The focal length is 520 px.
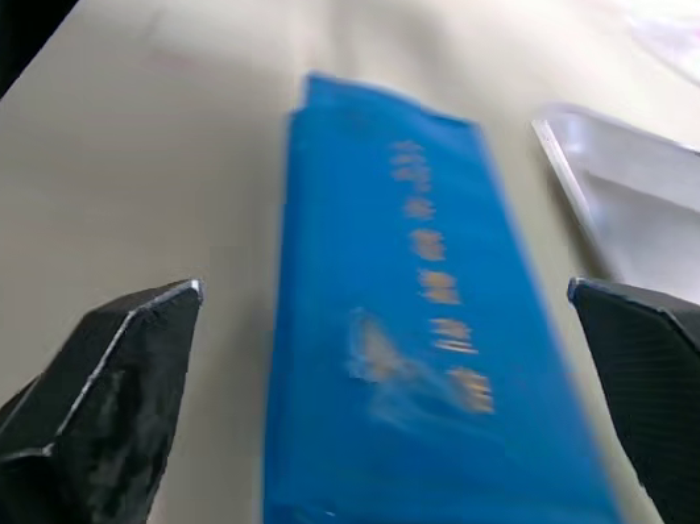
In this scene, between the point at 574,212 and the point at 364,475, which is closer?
the point at 364,475

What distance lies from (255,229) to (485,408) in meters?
0.087

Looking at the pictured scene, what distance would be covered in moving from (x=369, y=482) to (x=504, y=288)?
7.7 centimetres

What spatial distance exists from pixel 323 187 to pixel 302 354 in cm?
6.4

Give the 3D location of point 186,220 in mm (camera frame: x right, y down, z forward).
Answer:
(-50, -13, 155)

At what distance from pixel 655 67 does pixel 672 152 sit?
0.936ft

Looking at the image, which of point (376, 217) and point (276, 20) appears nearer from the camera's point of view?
point (376, 217)

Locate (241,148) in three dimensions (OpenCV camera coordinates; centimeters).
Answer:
(-4.0, -4.2, 19.0)

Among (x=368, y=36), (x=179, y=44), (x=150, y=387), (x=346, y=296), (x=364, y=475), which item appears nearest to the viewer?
(x=150, y=387)

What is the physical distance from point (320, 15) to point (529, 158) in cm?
15.2

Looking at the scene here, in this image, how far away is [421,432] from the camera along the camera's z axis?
0.366 ft

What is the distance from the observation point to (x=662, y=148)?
1.061ft

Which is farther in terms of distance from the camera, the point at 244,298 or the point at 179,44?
the point at 179,44

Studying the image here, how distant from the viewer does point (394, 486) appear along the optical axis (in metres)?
0.104

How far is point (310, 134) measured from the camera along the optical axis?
0.603ft

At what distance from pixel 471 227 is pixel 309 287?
0.221 feet

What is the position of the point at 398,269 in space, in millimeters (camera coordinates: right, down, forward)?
(14, 2, 146)

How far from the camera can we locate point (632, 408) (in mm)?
81

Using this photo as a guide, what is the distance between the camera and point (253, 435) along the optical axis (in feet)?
0.375

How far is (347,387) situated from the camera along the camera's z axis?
11.5 cm

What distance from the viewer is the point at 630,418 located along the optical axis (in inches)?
3.22

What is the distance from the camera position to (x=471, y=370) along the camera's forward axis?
0.416ft

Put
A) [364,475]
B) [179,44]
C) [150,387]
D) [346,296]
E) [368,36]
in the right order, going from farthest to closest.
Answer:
[368,36] → [179,44] → [346,296] → [364,475] → [150,387]
